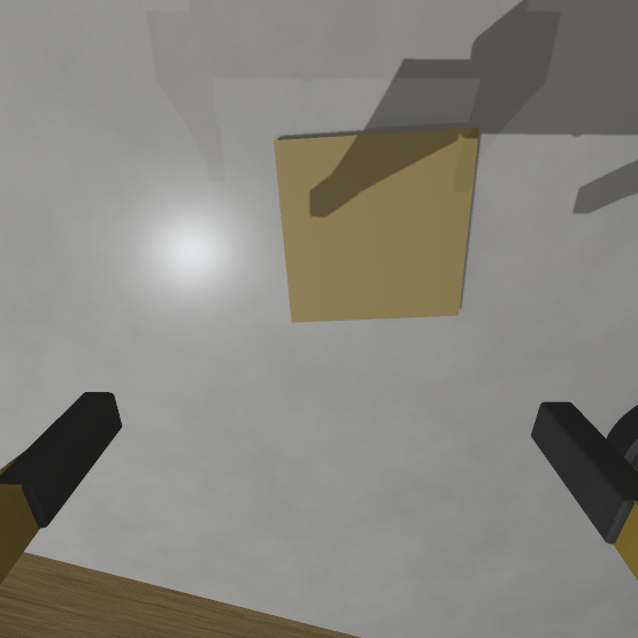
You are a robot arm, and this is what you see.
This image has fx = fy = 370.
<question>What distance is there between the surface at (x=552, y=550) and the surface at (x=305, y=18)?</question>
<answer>40.3 centimetres</answer>
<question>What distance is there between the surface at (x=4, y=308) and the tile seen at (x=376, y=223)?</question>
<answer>22.5 centimetres</answer>
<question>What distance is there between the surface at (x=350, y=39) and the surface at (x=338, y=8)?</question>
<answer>1.2 centimetres</answer>
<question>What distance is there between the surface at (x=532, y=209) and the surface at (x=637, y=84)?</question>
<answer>6.5 centimetres</answer>
